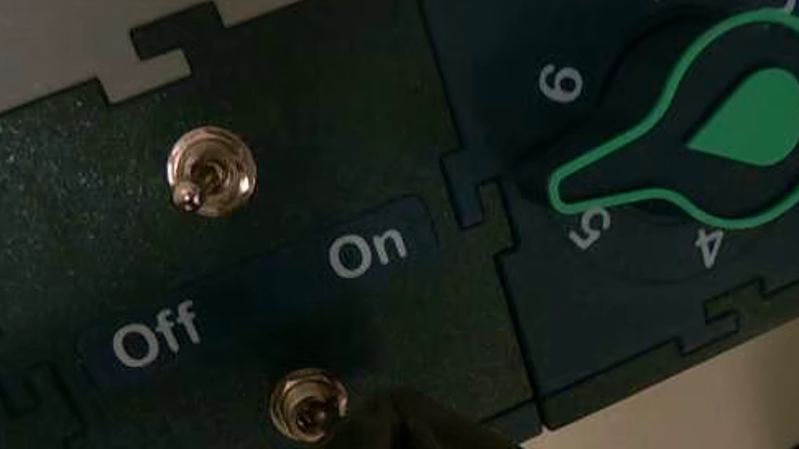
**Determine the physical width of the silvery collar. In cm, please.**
1.7

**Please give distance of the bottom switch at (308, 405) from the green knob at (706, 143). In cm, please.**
9.6

